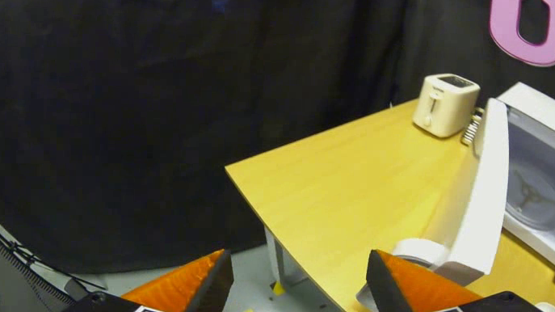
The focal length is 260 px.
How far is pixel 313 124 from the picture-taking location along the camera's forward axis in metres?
0.796

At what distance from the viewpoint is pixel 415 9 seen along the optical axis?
68.5cm

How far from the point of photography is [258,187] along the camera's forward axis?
47.6cm

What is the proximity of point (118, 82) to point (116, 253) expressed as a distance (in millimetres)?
704

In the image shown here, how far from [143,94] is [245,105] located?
10.43 inches

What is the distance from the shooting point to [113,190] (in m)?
0.626

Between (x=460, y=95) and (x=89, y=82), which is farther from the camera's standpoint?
(x=460, y=95)

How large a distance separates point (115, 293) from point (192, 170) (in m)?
0.903

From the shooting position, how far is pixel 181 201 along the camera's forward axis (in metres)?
0.753

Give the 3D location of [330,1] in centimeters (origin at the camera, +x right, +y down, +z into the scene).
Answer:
(13.4, -48.4, 58.1)

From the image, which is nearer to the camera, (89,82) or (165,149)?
(89,82)

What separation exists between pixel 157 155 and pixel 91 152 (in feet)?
0.607

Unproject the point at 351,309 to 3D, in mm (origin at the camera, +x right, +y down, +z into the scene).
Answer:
(90, 232, 274)

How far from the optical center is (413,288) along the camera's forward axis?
9.4 centimetres

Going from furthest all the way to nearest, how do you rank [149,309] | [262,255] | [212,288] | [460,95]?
[262,255] > [460,95] > [212,288] > [149,309]

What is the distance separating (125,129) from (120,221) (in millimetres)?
371

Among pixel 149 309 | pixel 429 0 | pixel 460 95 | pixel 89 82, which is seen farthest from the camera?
pixel 429 0

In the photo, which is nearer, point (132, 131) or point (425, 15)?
point (132, 131)

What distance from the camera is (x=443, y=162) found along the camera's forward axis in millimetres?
535

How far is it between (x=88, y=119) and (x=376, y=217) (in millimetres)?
664

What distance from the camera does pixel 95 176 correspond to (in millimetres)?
578

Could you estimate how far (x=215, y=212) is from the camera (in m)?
0.837

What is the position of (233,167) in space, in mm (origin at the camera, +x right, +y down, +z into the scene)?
(-92, 28, 526)
